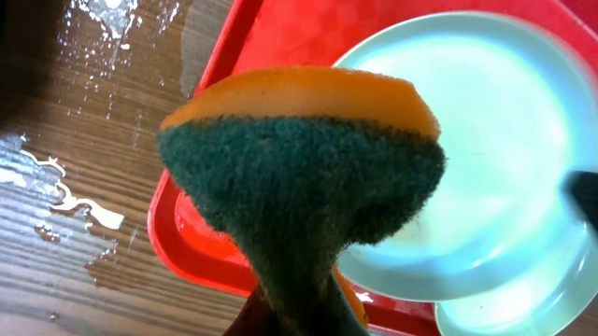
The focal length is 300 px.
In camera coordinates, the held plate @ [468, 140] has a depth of 19.5 centimeters.
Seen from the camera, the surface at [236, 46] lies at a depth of 17.6 centimeters.
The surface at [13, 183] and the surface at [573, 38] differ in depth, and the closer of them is the surface at [13, 183].
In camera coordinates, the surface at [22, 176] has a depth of 18.1 centimeters.
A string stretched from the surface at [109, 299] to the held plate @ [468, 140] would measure 27.3 centimeters.
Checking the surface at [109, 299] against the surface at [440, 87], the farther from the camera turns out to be the surface at [109, 299].
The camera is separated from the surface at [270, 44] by 18.4 centimeters.
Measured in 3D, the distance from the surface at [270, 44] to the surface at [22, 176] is 17.0 centimeters.
